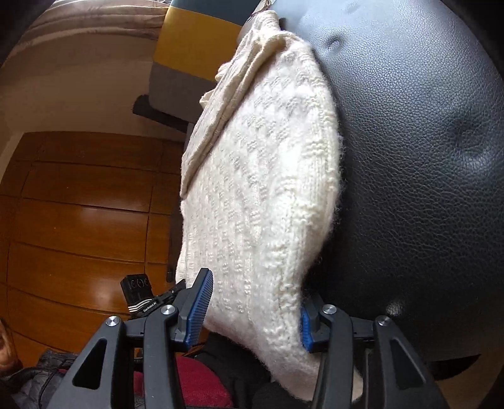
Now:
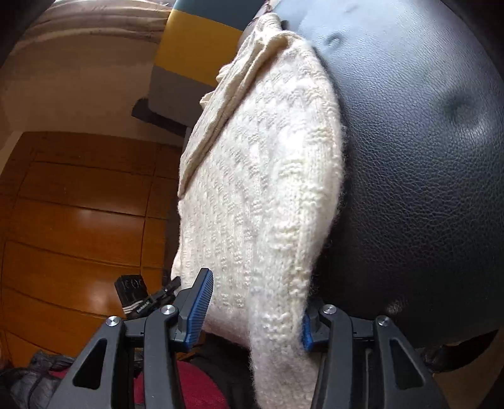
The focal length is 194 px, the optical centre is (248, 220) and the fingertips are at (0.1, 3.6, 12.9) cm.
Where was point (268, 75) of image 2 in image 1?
[266, 78]
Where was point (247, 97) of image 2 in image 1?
[246, 100]
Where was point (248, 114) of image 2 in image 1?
[246, 119]
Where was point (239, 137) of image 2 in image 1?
[238, 142]
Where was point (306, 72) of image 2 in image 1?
[304, 78]
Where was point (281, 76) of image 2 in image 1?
[279, 80]
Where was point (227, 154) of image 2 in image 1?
[227, 158]
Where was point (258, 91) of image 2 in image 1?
[257, 94]
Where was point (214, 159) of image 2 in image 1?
[215, 163]
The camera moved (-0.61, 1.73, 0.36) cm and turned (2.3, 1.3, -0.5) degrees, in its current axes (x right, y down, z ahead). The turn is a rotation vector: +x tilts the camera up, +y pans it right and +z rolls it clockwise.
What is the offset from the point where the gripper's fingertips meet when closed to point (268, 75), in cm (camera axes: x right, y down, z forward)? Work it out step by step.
Match in image 1: (266, 78)
Lens distortion: too large to triangulate
Depth ~ 18.8 cm
Right of the camera ~ 2.5 cm
Down from the camera ~ -17.7 cm
Offset = (right, down, depth) - fingertips = (2.5, -17.7, 18.8) - (0.1, 3.6, 12.9) = (2.4, -21.3, 5.9) cm
Between the fingers? no
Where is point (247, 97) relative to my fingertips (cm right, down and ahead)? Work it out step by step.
Match in image 1: (246, 100)
Lens distortion: too large to triangulate
Depth ~ 23.1 cm
Right of the camera ~ -0.1 cm
Down from the camera ~ -17.1 cm
Offset = (right, down, depth) - fingertips = (-0.1, -17.1, 23.1) - (0.1, 3.6, 12.9) = (-0.2, -20.7, 10.2) cm
Between the fingers? no
